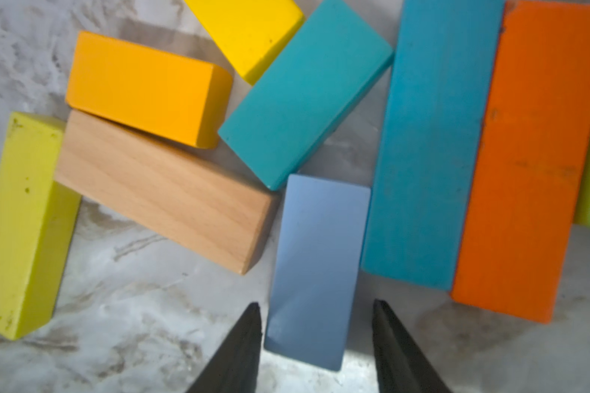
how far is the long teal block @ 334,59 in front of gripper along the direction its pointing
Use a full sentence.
The approach-axis offset between the TCP and the long teal block @ 334,59 is 26mm.
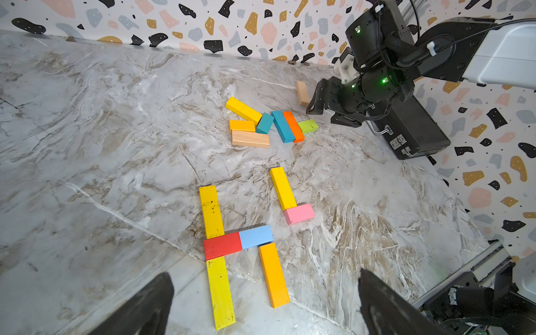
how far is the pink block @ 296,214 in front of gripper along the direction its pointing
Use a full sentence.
The approach-axis offset between the TCP and the pink block @ 296,214 is 243mm.
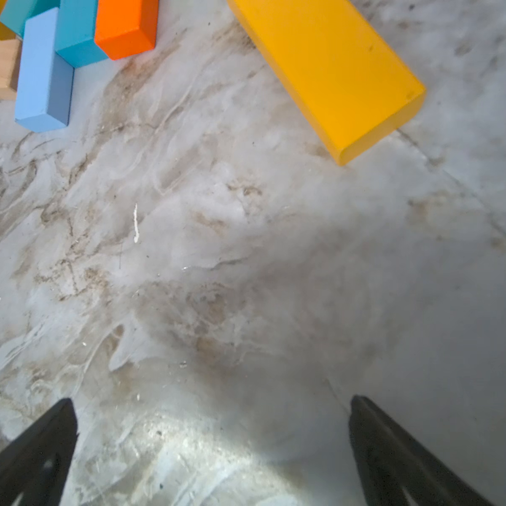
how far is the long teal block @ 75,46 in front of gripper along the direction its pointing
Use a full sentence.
The approach-axis offset between the TCP and the long teal block @ 75,46 is 123mm.
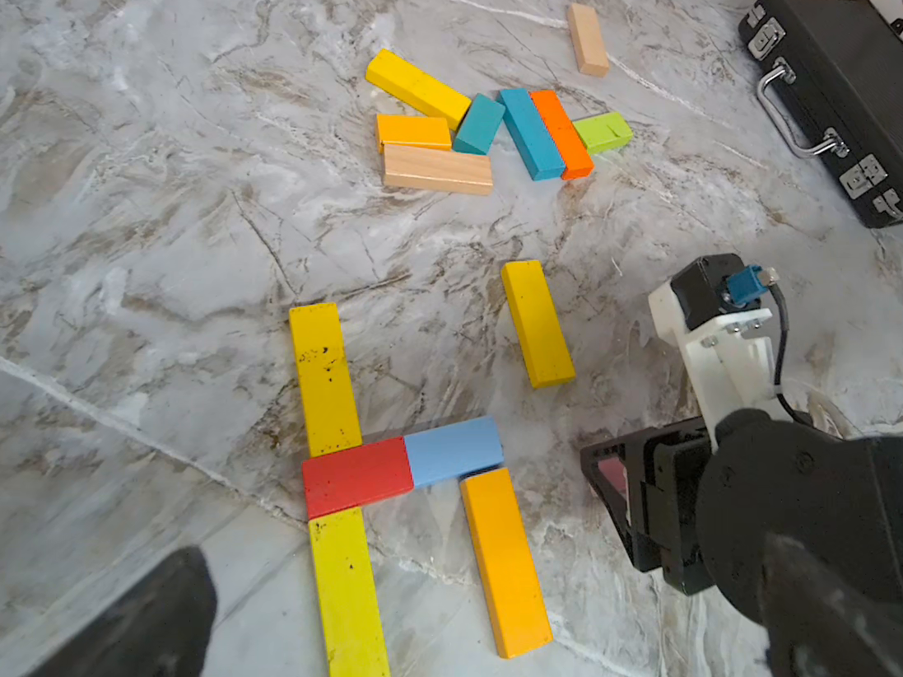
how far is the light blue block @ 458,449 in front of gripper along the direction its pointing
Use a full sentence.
The approach-axis offset between the TCP and the light blue block @ 458,449 is 194mm.
